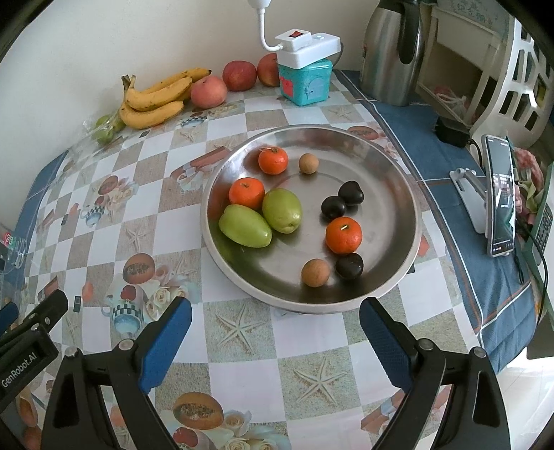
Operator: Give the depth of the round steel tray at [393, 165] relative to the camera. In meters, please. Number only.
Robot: 0.227
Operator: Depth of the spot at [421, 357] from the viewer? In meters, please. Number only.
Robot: 0.057
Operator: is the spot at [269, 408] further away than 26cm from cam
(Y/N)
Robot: N.
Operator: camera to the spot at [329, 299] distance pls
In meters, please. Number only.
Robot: 0.172
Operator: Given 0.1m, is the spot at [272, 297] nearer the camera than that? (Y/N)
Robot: N.
